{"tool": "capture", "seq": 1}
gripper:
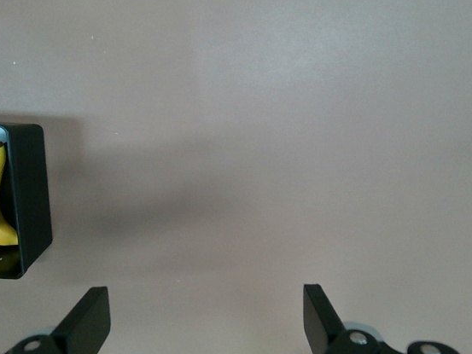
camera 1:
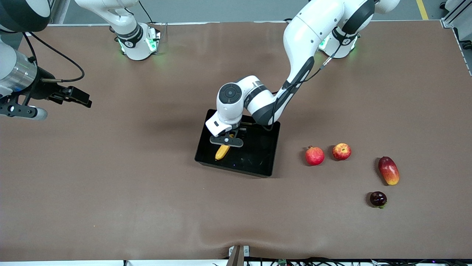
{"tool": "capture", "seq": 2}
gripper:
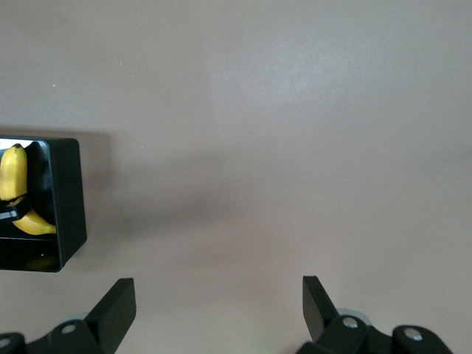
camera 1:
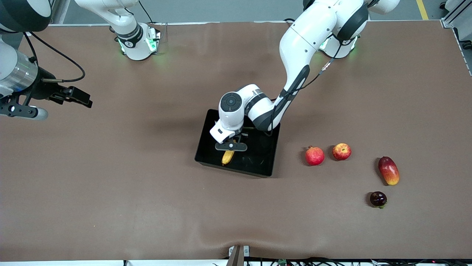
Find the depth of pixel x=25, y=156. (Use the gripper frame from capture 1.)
Maybe 498 mm.
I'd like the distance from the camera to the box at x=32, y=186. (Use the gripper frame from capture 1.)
The box at x=32, y=186 sits about 514 mm away.
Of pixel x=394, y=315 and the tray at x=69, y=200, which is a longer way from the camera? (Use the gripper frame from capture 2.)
Pixel x=394, y=315 is deeper.
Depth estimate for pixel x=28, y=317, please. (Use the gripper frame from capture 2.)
Its depth is about 653 mm.
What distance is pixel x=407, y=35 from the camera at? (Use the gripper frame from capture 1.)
Approximately 505 mm.
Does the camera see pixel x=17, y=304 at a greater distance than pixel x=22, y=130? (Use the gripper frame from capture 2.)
Yep.
